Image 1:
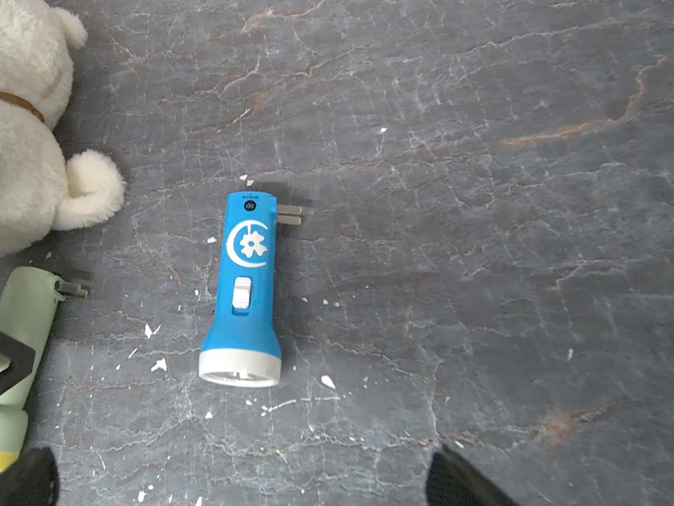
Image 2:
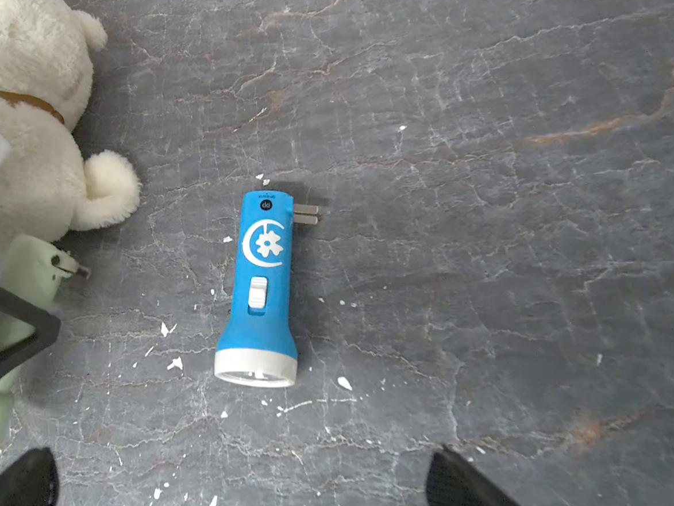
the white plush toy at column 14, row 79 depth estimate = 24.1 cm
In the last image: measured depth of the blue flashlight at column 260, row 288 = 22.4 cm
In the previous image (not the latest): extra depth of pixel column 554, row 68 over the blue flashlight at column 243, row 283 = 9.7 cm
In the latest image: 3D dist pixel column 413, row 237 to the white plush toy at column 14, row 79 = 31.0 cm
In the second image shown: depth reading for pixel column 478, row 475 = 9.2 cm
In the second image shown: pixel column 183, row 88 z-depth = 32.6 cm
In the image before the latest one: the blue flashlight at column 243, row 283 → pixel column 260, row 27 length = 24.0 cm
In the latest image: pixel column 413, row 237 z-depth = 27.3 cm
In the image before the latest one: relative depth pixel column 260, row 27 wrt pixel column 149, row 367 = 10.2 cm
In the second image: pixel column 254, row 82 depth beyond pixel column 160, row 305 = 6.5 cm
